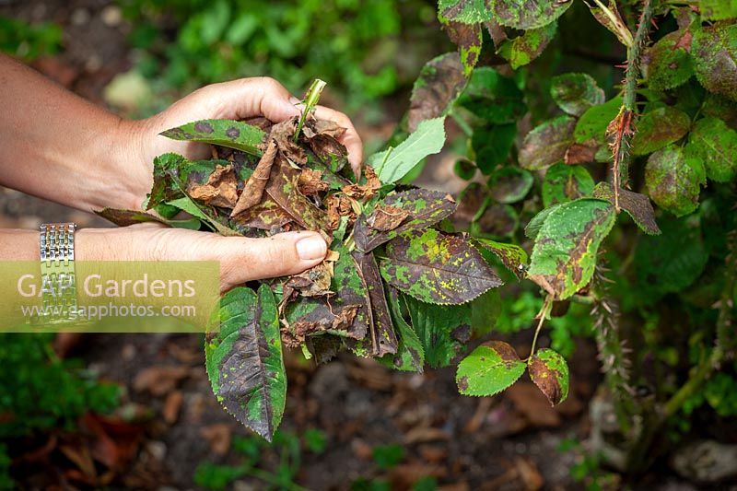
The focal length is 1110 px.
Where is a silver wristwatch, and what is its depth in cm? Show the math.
Pixel: (58, 272)
Endpoints: (57, 223), (59, 322)
Apparent span = sqrt((59 - 57)^2 + (322 - 223)^2) = 99 px
True span ≈ 6.3 cm
Distance = focal length * true span / apparent span = 1110 * 6.3 / 99 = 70.6 cm
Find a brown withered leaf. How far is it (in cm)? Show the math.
Pixel: (377, 306)
Endpoints: (365, 253), (387, 353)
Apparent span = sqrt((387 - 365)^2 + (353 - 253)^2) = 102 px
True span ≈ 5.3 cm
Distance = focal length * true span / apparent span = 1110 * 5.3 / 102 = 57.7 cm
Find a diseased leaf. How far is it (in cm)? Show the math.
Pixel: (249, 360)
Endpoints: (241, 286), (256, 432)
Apparent span = sqrt((256 - 241)^2 + (432 - 286)^2) = 147 px
True span ≈ 7.7 cm
Distance = focal length * true span / apparent span = 1110 * 7.7 / 147 = 58.1 cm
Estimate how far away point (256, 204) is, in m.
0.608
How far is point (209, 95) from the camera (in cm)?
70.3
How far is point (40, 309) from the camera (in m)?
0.698
